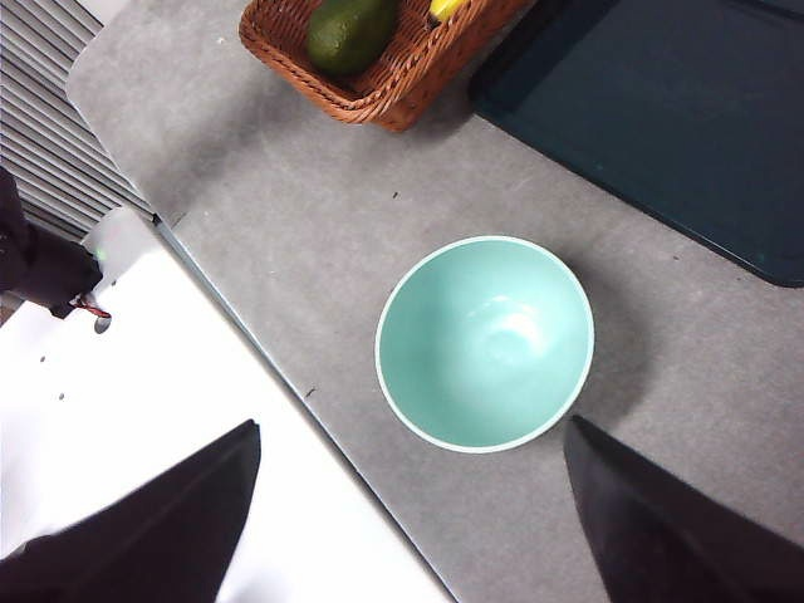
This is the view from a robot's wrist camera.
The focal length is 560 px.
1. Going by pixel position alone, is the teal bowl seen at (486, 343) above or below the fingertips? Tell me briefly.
The teal bowl seen at (486, 343) appears above the fingertips in the camera image.
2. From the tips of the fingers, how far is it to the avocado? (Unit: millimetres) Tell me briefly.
Roughly 406mm.
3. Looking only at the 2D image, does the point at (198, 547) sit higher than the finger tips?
No.
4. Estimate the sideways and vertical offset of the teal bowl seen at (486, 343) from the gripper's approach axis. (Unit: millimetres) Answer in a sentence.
It's 47mm to the right and 83mm down.
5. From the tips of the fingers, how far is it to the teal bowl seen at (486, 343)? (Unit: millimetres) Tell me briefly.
Roughly 239mm.
